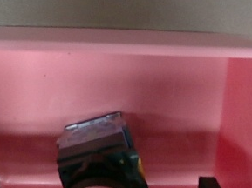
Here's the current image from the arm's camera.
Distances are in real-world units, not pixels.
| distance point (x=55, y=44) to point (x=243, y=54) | 6.4 cm. |
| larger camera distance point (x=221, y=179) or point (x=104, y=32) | Point (x=221, y=179). |
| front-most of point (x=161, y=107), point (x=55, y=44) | Point (x=55, y=44). |
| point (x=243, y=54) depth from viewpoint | 11.4 cm. |
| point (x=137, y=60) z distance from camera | 18.0 cm. |
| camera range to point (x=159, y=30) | 17.8 cm. |
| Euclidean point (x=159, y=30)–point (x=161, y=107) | 4.4 cm. |
